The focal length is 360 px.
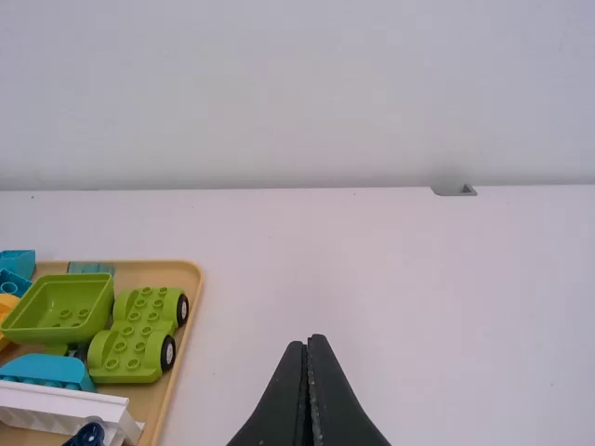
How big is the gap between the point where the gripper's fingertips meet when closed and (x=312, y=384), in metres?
0.027

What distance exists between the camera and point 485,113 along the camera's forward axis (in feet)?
1.766

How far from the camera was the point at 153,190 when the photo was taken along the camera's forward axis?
55.9cm

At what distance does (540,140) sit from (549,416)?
0.443 metres

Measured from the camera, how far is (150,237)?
45.8 centimetres

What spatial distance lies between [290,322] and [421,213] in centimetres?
26.7

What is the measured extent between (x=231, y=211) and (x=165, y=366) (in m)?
0.257

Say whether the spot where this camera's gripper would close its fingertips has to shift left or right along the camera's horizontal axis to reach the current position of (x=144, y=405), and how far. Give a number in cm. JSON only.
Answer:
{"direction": "left", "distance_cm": 12.2}

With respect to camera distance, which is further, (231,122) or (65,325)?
(231,122)

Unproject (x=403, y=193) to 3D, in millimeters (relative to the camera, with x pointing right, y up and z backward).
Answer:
(150, 50, -555)

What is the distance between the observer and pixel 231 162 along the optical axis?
1.877ft

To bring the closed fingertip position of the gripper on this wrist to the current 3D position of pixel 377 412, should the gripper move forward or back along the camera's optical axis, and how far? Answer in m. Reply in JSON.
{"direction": "forward", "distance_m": 0.179}

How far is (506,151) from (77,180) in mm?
688

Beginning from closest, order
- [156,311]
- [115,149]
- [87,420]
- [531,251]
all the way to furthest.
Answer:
1. [87,420]
2. [156,311]
3. [531,251]
4. [115,149]

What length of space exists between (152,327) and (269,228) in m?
0.208

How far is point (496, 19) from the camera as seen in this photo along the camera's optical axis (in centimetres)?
46.9

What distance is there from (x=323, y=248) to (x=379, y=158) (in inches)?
8.36

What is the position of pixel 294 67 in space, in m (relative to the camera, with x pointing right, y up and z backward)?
(-0.016, 0.220, -0.499)

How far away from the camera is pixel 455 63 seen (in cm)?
49.9

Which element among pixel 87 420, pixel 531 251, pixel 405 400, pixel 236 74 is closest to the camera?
pixel 87 420

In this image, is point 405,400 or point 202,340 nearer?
point 405,400

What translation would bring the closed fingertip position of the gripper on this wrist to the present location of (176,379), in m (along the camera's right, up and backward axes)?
(-0.105, -0.089, -0.196)

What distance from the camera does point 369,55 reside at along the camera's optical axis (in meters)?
0.492

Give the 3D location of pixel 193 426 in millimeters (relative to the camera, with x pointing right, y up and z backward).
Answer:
(-82, -146, -264)

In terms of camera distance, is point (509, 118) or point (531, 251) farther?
point (509, 118)

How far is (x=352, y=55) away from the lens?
492 mm

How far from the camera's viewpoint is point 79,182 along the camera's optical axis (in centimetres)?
58.3
